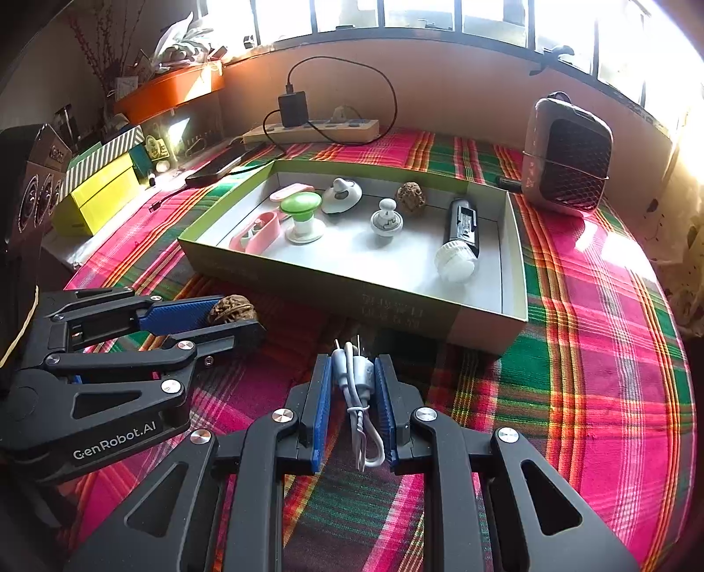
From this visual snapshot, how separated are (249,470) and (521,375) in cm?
14.4

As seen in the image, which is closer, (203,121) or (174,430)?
(174,430)

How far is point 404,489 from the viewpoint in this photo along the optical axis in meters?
0.099

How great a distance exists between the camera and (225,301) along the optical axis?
0.456ft

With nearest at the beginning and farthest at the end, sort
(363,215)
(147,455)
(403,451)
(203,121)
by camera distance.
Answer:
(403,451) < (147,455) < (363,215) < (203,121)

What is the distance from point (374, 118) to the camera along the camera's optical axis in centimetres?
45.3

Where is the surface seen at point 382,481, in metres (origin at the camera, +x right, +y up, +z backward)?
(0.015, -0.085, -0.103)

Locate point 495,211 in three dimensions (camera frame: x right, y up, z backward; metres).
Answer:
(0.133, 0.077, -0.215)

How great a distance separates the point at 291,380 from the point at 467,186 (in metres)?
0.208

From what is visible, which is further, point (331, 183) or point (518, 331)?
point (331, 183)

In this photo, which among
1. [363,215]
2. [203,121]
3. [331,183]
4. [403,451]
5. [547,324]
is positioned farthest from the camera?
[203,121]

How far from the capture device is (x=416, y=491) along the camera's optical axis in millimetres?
98

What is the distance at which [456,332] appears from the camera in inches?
5.38

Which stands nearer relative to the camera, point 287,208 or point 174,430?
point 174,430

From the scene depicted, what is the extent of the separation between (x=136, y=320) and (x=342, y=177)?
21.7 cm

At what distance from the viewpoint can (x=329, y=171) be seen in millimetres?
250

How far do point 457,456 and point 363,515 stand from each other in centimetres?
6.9

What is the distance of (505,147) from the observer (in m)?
0.398

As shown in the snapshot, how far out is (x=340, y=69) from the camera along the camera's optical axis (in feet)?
1.284

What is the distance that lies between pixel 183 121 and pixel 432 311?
606 mm

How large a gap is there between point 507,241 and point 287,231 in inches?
7.05

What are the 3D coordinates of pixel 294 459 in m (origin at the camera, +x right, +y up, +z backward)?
(-0.016, -0.046, -0.065)

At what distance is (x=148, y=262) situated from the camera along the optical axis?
22.5 centimetres
